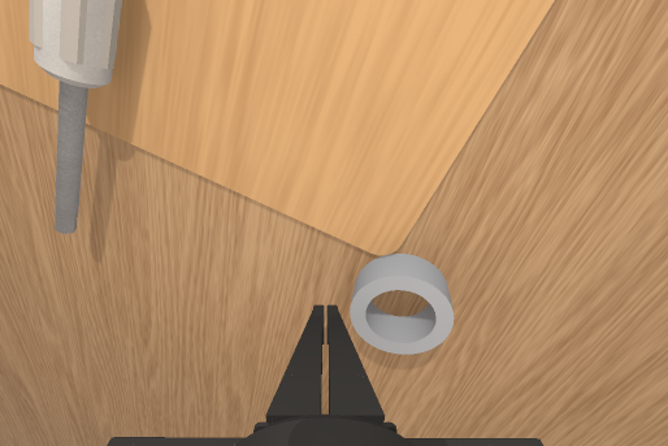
Tell me the end-effector-frame translation to the screwdriver.
Answer: Left 9.1 centimeters, up 11.0 centimeters, forward 1.0 centimeters.
sideways + vertical offset from gripper axis to the spot at column 213, row 74
Answer: Left 4.6 centimeters, up 10.6 centimeters.
Does the end effector need a leftward or rightward shift to align with the roll of tape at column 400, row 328?
Answer: Right.
left shift needed to align gripper with the spot at column 83, row 407? Answer yes or no.
Answer: Yes.
in gripper frame, up/down to the roll of tape?
Answer: Down 1.1 centimeters.
